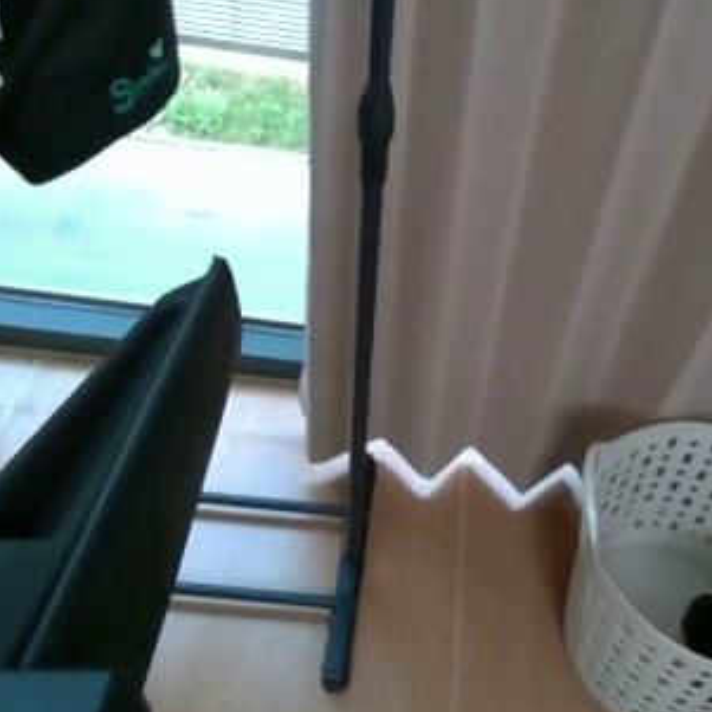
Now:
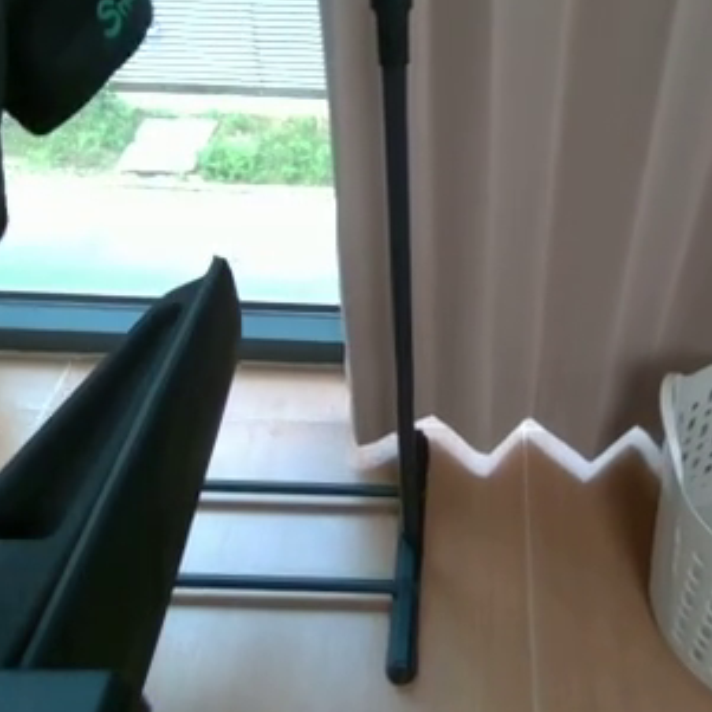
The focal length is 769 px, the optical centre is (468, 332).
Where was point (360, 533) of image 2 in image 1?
[306, 548]
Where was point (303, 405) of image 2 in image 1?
[261, 419]
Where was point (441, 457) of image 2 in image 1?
[386, 480]
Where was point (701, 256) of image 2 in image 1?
[638, 331]
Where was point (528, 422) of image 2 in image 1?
[470, 450]
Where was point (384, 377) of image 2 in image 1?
[341, 398]
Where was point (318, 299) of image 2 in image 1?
[282, 316]
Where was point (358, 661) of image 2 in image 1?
[296, 669]
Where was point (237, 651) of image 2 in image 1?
[187, 656]
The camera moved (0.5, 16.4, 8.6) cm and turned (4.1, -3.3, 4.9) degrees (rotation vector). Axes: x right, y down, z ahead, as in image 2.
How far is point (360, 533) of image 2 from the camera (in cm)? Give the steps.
Match in image 1: (306, 548)
Lens distortion: small
Without the rotation = (306, 548) rotated by (-4.1, 3.3, -4.9) degrees = (370, 618)
Disparity in y = 618 − 533 = 85 px
Pixels from centre = 618 − 332 = 286 px
Depth = (focal length × move down − pixels from centre × move ahead) ÷ disparity = (769 × 16.4 − 286 × 8.6) ÷ 85 = (12611.6 − 2459.6) ÷ 85 = 10152 ÷ 85 = 119.4 cm
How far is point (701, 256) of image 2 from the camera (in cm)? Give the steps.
Match in image 1: (638, 331)
Lens distortion: small
Without the rotation = (638, 331) rotated by (-4.1, 3.3, -4.9) degrees = (687, 370)
Disparity in y = 370 − 256 = 114 px
Pixels from centre = 370 − 332 = 38 px
Depth = (focal length × move down − pixels from centre × move ahead) ÷ disparity = (769 × 16.4 − 38 × 8.6) ÷ 114 = (12611.6 − 326.8) ÷ 114 = 12284.8 ÷ 114 = 107.8 cm
